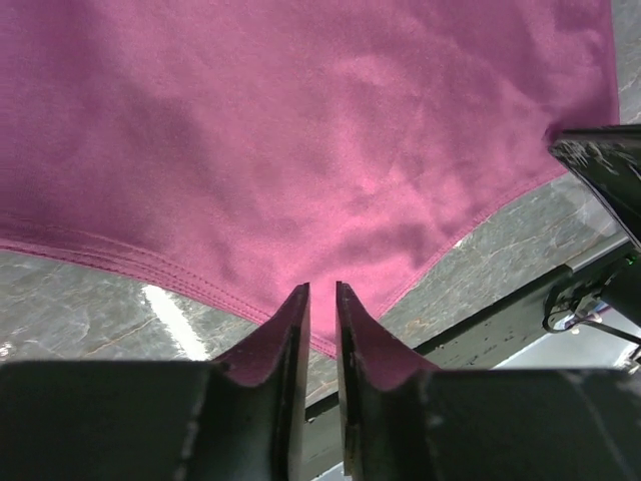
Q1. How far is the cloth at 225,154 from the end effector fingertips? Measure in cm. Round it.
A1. 7

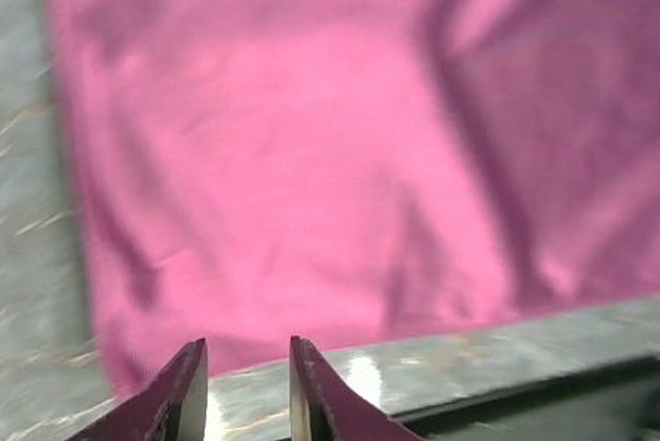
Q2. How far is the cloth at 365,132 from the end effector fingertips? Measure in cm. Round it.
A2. 12

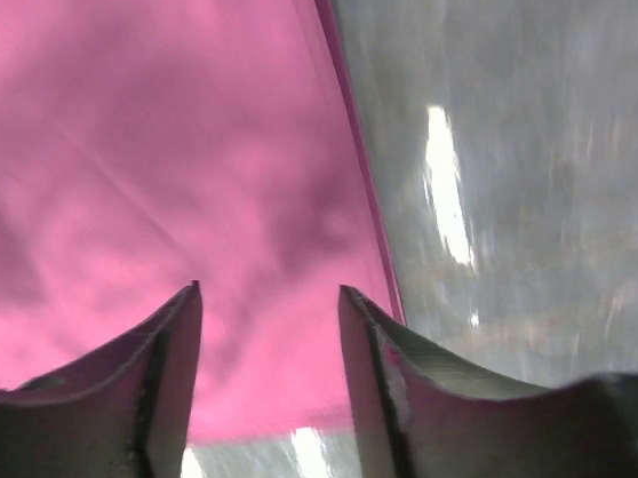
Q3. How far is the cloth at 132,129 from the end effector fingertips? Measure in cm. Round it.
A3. 9

